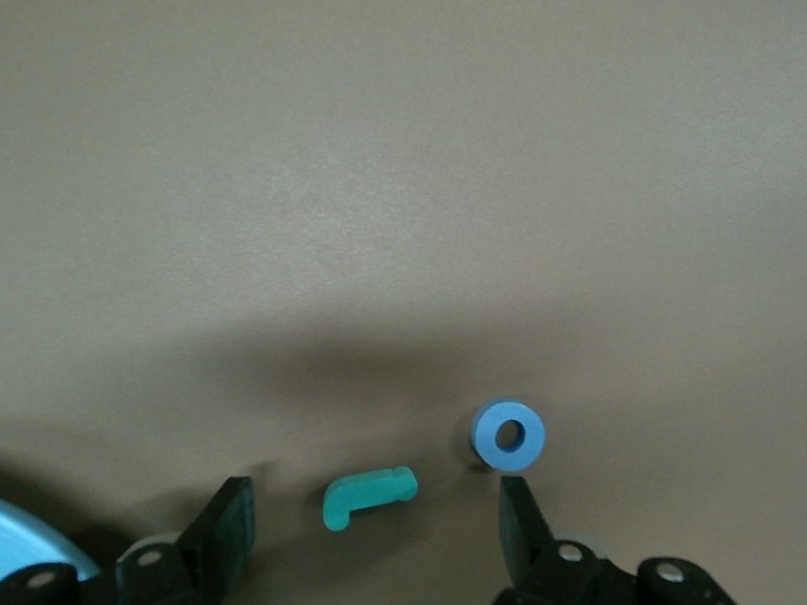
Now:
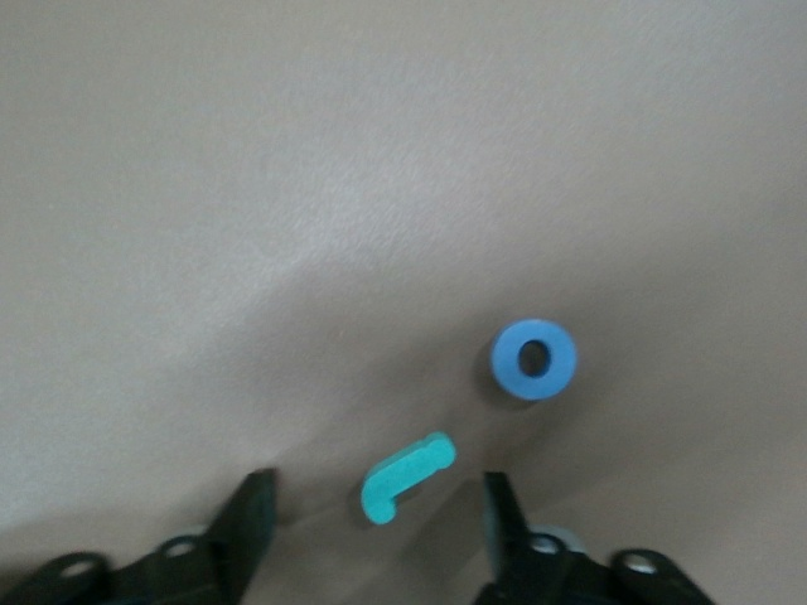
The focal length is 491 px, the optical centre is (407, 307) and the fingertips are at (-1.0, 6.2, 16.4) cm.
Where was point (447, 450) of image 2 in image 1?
[411, 485]
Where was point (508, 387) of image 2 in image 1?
[483, 454]
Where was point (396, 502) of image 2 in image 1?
[352, 515]
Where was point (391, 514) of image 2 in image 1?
[345, 525]
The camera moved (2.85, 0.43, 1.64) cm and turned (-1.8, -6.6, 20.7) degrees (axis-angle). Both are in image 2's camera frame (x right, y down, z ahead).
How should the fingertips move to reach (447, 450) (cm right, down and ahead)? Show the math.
Same point in image 1: (411, 485)
Lens distortion: small
Without the rotation = (411, 485) rotated by (1.8, 6.6, -20.7) degrees = (527, 447)
Disparity in x = 527 - 447 = 80 px
Pixels from centre = 527 - 407 = 120 px
Depth = (focal length * move right - pixels from centre * move ahead) / disparity = (491 * 2.85 - 120 * 1.64) / 80 = (1399.35 - 196.8) / 80 = 1202.55 / 80 = 15.0 cm
Right of the camera = (x - centre x) * depth / focal length = (447 - 407) * 15.0 / 491 = 1.2 cm
Down from the camera = (y - centre y) * depth / focal length = (450 - 307) * 15.0 / 491 = 4.4 cm
Offset = (right, down, depth) - fingertips = (1.2, 4.4, 15.0) - (-1.0, 6.2, 16.4) = (2.2, -1.8, -1.4) cm
Is that point where the fingertips would close? no
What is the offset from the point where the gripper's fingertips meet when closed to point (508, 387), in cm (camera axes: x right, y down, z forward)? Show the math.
Same point in image 1: (483, 454)
Lens distortion: small
Without the rotation = (483, 454) rotated by (1.8, 6.6, -20.7) degrees = (586, 395)
Disparity in x = 586 - 508 = 78 px
Pixels from centre = 586 - 407 = 179 px
Depth = (focal length * move right - pixels from centre * move ahead) / disparity = (491 * 2.85 - 179 * 1.64) / 78 = (1399.35 - 293.56) / 78 = 1105.79 / 78 = 14.2 cm
Right of the camera = (x - centre x) * depth / focal length = (508 - 407) * 14.2 / 491 = 2.9 cm
Down from the camera = (y - centre y) * depth / focal length = (387 - 307) * 14.2 / 491 = 2.3 cm
Offset = (right, down, depth) - fingertips = (2.9, 2.3, 14.2) - (-1.0, 6.2, 16.4) = (3.9, -3.9, -2.2) cm
Is that point where the fingertips would close? no
